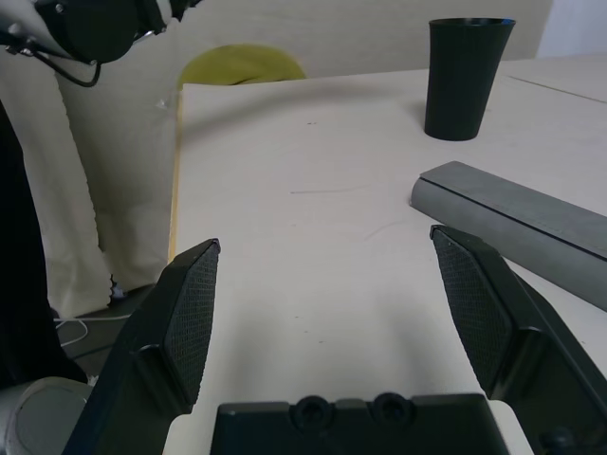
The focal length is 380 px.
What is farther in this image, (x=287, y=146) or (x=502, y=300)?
(x=287, y=146)

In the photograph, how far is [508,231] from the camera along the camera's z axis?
0.792ft

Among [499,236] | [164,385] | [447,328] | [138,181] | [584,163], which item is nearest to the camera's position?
[164,385]

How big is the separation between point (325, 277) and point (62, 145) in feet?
2.733

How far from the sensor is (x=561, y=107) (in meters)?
0.515

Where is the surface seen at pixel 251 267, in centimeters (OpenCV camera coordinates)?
(-2.9, 2.5, 23.1)

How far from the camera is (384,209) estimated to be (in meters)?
0.295

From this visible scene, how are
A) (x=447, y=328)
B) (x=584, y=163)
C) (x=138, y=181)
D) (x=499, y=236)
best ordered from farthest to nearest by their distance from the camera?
(x=138, y=181) > (x=584, y=163) > (x=499, y=236) > (x=447, y=328)

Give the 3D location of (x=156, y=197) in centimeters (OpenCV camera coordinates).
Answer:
(-39.5, -8.3, 103.3)

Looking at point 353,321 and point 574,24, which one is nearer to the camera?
point 353,321

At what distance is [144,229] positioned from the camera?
3.516 feet

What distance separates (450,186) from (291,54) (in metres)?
0.769

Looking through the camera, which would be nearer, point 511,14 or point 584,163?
point 584,163

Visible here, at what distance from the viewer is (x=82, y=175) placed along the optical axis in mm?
893

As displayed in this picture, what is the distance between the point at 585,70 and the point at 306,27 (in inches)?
23.15

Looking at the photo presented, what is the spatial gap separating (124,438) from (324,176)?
29.1 centimetres

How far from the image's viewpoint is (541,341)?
7.6 centimetres

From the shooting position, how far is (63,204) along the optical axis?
884 mm

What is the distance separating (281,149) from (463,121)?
0.196 m

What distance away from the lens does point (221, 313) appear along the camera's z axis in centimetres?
19.9

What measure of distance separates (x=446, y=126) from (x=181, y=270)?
1.240 feet

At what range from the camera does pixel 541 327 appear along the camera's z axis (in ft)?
0.252

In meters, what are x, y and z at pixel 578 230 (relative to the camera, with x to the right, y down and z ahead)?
(0.169, 0.002, 0.222)
